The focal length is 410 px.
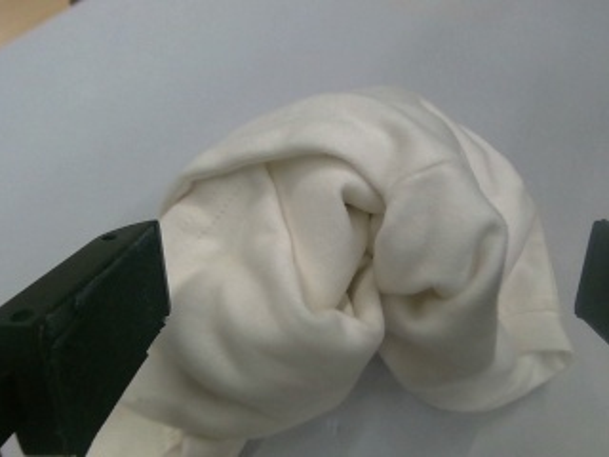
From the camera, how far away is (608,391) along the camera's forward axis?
0.17 metres

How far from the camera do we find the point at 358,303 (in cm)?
10.0

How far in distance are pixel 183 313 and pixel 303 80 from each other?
0.587ft

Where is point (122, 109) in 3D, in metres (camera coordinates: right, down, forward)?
(-0.097, -0.063, 0.225)

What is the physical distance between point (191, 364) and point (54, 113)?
0.18m

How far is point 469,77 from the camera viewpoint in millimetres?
258

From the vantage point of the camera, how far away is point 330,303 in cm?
9.6

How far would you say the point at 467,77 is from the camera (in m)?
0.26

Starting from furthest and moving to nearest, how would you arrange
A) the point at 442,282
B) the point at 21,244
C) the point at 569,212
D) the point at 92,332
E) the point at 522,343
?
the point at 569,212 → the point at 21,244 → the point at 522,343 → the point at 442,282 → the point at 92,332

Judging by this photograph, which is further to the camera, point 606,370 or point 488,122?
point 488,122

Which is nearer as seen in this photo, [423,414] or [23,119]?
[423,414]

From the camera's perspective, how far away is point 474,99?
0.25 m

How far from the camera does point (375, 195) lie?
3.81 inches

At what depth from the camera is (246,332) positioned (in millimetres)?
99

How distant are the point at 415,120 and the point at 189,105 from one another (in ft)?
0.53

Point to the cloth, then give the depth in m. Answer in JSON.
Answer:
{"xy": [353, 277], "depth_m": 0.102}

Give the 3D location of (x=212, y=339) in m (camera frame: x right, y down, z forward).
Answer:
(-0.023, 0.028, 0.104)

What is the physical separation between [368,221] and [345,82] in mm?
170
